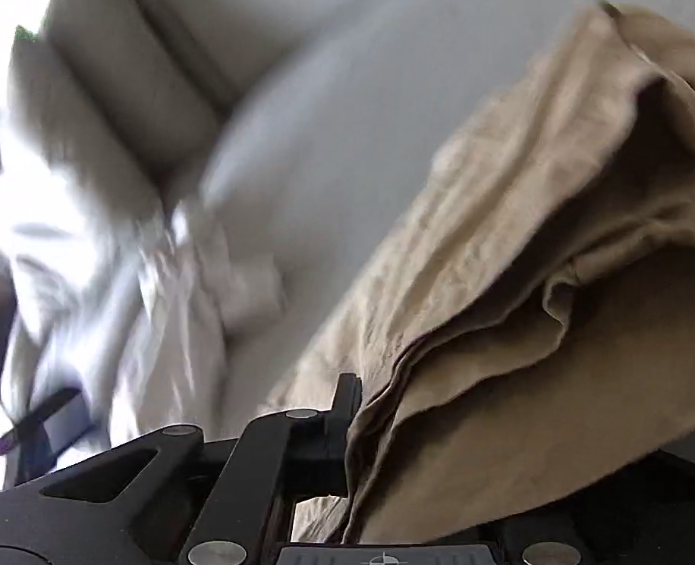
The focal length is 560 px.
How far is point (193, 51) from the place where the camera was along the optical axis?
827 millimetres

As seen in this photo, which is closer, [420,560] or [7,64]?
[420,560]

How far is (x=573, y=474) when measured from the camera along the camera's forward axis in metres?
0.07

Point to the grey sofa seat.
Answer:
(379, 89)

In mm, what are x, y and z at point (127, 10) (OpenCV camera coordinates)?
(-352, -422, 781)

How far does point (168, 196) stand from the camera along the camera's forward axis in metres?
0.91

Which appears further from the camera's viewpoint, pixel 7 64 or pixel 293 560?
pixel 7 64

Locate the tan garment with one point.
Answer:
(592, 271)

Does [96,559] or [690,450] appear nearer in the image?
[96,559]

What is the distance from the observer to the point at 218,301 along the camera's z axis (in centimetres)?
41.7

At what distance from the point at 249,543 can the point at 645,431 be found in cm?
5.3

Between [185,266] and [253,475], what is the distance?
15.12 inches

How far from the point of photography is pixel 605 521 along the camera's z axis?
0.216ft

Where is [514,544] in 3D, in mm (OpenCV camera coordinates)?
(19, 31, 61)

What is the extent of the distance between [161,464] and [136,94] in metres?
0.87

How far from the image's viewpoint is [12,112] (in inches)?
31.86

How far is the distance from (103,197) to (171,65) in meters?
0.24

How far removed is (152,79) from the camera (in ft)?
2.69

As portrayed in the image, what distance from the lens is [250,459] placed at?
85 millimetres
